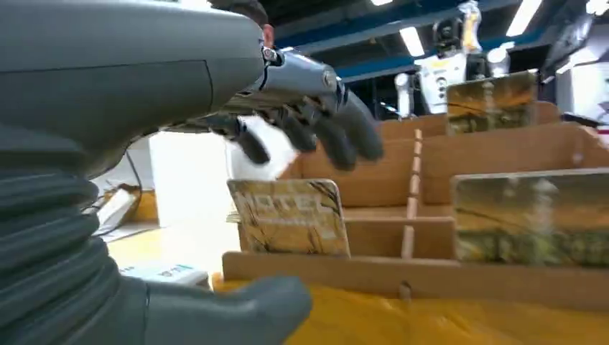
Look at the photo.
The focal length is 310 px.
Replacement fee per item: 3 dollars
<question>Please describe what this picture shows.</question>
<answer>A dark robotic hand is reaching over a table toward a brown divided box that holds several printed cards, in an indoor space with bright ceiling lights.</answer>
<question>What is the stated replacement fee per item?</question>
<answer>The replacement fee is 3 dollars per item.</answer>
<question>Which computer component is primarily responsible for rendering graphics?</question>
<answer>The graphics processing unit (GPU)</answer>
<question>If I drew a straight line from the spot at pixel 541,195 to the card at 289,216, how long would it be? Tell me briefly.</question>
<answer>Approximately 8.7 cm.</answer>
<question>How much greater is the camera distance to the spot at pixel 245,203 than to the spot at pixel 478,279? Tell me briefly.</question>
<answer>The spot at pixel 245,203 is farther by 3.0 cm.</answer>
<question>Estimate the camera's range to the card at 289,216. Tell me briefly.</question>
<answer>Approximately 12.8 cm.</answer>
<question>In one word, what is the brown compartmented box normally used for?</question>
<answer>Storage</answer>
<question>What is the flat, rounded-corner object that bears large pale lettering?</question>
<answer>It is a hotel card.</answer>
